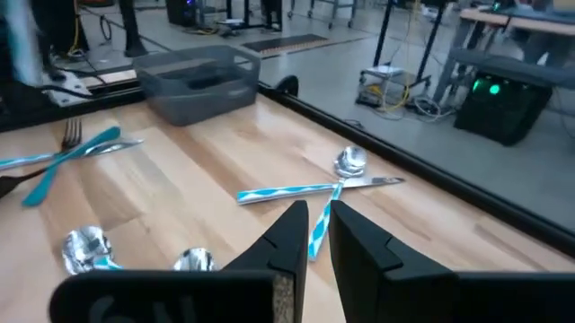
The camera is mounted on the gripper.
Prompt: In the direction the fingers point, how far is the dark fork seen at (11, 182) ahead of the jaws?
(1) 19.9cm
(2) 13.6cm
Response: (1) 19.9cm

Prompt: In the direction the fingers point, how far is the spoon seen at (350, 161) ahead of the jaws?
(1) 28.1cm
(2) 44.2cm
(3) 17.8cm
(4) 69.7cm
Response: (1) 28.1cm

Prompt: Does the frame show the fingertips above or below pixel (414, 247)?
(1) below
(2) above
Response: (2) above

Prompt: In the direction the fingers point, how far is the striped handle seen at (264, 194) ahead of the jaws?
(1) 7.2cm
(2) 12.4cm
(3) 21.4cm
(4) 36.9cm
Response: (3) 21.4cm

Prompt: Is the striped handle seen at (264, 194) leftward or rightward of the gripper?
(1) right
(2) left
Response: (2) left

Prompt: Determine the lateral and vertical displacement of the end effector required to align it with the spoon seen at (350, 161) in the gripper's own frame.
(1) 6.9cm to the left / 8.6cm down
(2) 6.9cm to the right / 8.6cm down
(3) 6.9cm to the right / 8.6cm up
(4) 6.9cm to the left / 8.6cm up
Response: (2) 6.9cm to the right / 8.6cm down

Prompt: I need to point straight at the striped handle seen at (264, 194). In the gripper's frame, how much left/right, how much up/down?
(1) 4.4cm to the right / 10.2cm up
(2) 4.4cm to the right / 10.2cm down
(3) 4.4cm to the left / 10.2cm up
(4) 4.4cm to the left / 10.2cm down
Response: (4) 4.4cm to the left / 10.2cm down

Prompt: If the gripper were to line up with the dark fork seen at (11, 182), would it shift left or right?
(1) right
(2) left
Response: (2) left

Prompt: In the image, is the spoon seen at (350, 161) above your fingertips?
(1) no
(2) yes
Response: (2) yes

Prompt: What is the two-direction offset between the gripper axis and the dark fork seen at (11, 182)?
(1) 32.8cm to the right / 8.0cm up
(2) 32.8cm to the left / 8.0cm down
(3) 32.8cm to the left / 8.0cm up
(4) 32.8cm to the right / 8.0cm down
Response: (2) 32.8cm to the left / 8.0cm down

